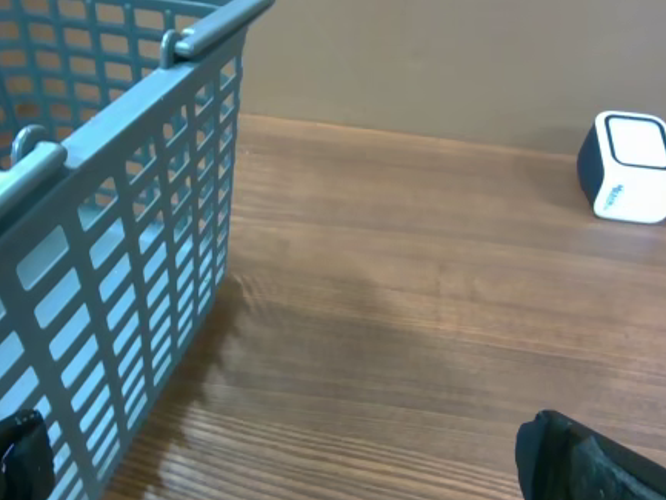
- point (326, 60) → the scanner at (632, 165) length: 409 millimeters
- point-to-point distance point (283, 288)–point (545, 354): 253 millimeters
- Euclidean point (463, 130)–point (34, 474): 741 millimeters
